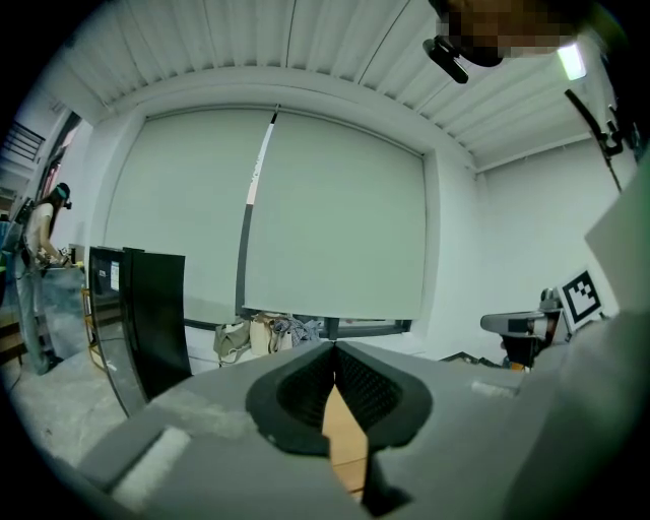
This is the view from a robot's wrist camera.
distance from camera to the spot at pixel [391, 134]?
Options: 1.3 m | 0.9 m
1.3 m
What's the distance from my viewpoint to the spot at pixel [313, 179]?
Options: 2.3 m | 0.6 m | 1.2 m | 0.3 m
1.2 m
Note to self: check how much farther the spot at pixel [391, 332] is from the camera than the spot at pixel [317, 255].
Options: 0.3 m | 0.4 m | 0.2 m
0.3 m
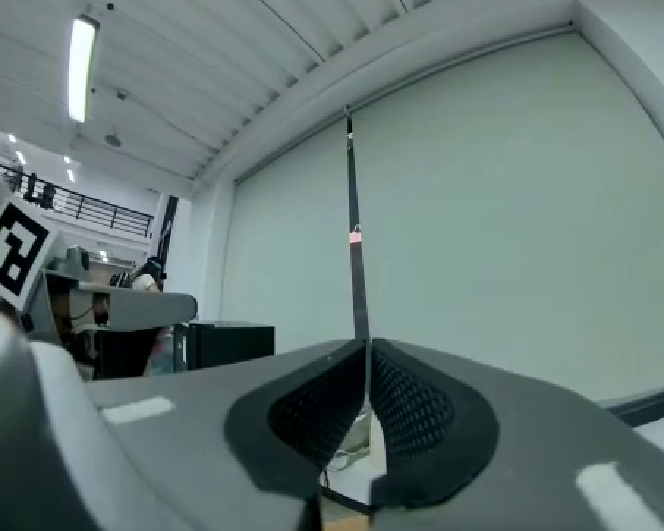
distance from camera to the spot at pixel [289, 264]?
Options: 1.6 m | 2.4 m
1.6 m
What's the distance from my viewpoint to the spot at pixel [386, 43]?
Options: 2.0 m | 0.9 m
0.9 m
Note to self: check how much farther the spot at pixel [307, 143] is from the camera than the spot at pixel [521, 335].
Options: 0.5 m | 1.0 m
1.0 m
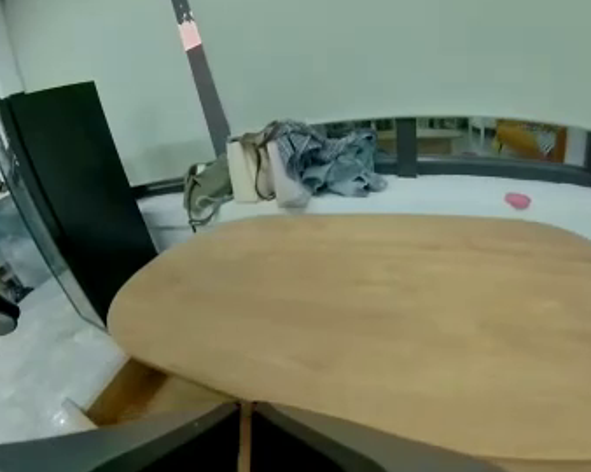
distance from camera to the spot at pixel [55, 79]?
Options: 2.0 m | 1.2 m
1.2 m
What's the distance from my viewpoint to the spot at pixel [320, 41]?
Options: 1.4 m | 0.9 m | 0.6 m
0.9 m
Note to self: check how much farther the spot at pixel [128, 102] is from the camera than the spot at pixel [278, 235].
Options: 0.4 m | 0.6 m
0.6 m
